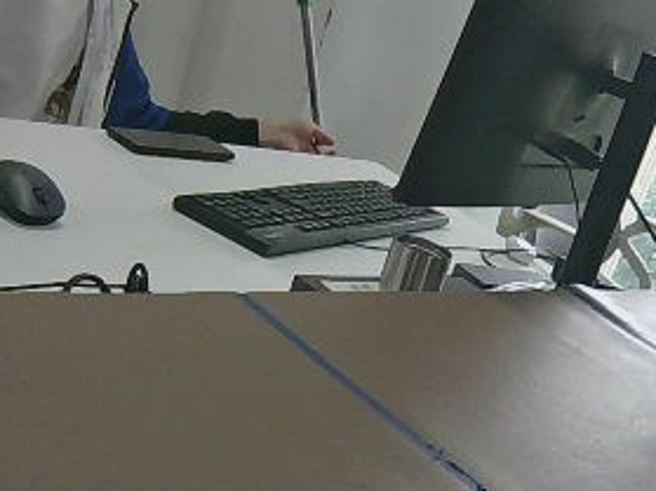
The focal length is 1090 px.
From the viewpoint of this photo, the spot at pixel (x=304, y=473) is 0.59 m away.
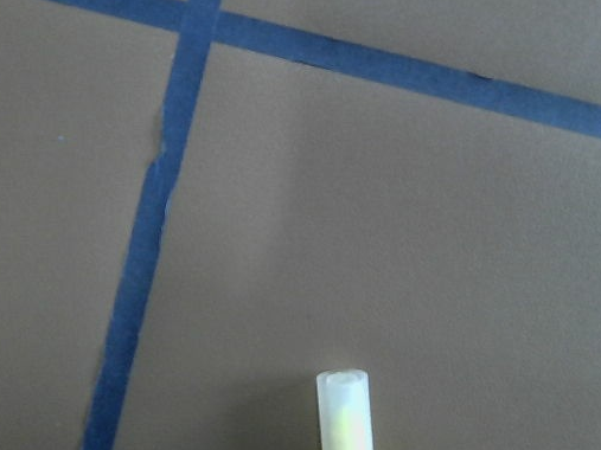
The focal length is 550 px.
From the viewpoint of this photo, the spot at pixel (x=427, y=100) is 0.17 m away.
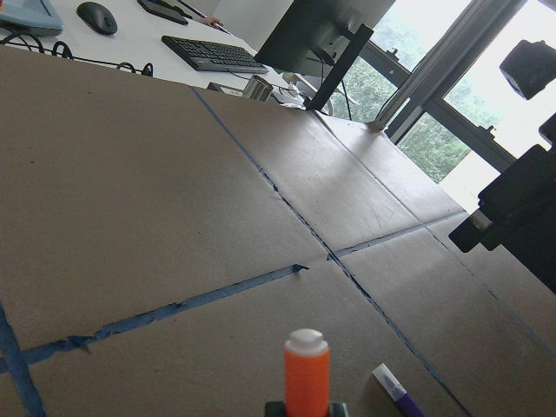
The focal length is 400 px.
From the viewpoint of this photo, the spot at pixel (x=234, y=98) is 0.80 m away.
